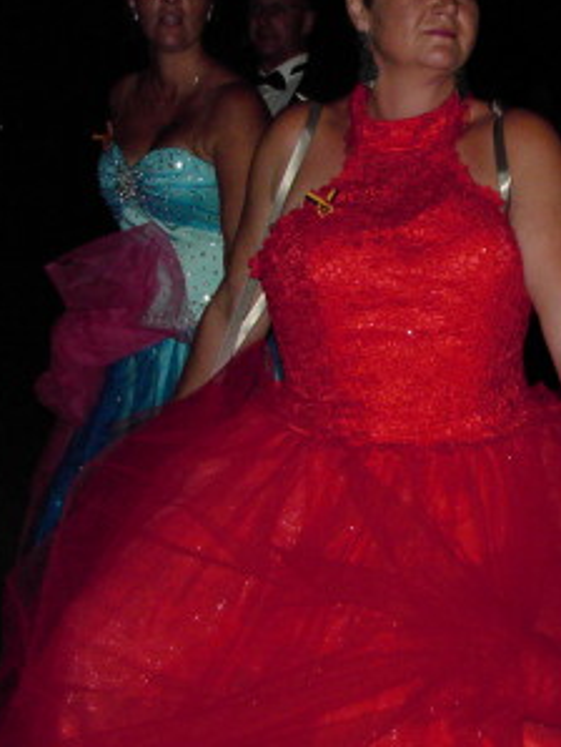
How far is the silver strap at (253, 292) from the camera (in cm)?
202.0
